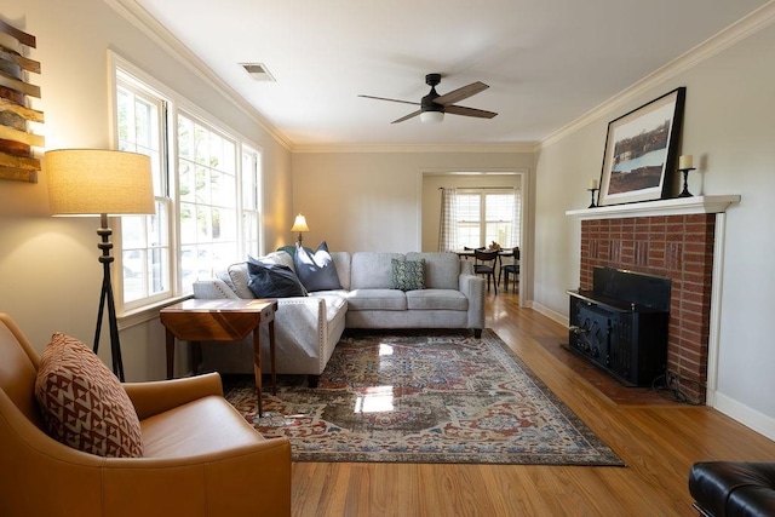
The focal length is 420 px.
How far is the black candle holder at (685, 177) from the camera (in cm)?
295.3
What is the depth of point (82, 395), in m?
1.118
